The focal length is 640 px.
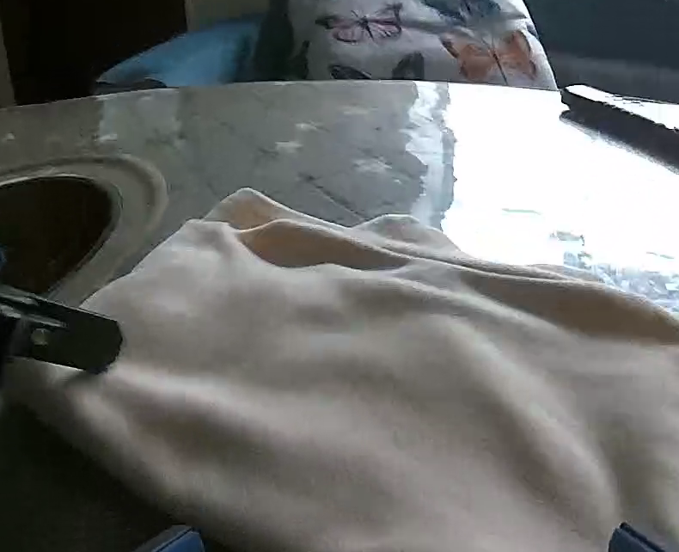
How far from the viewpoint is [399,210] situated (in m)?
0.35

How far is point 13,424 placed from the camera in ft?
0.73

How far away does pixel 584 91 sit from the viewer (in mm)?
505

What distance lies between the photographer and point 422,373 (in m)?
0.19

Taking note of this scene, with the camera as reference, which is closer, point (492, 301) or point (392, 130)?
point (492, 301)

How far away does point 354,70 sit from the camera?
4.801 feet

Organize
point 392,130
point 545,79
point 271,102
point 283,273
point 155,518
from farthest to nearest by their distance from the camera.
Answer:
point 545,79 → point 271,102 → point 392,130 → point 283,273 → point 155,518

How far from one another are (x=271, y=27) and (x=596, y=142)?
1525 mm

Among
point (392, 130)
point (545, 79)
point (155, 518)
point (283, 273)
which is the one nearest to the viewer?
point (155, 518)

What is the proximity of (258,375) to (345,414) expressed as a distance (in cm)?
3.5

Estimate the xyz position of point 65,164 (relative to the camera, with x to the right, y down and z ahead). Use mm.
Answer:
(-220, -95, 479)

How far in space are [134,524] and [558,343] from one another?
0.15 m

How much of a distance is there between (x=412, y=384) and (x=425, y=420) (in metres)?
0.02

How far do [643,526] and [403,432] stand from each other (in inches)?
2.78

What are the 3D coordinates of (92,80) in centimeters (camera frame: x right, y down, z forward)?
(-100.1, -81.5, 238.5)

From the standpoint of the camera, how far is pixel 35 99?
240.1cm

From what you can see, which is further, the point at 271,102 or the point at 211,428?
the point at 271,102

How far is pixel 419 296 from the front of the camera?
8.81 inches

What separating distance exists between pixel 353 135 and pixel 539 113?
0.517 ft

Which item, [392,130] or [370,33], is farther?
[370,33]

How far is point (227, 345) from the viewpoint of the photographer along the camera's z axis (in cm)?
21.6

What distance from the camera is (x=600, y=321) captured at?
211mm

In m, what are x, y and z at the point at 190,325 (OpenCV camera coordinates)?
(-0.054, 0.017, 0.226)
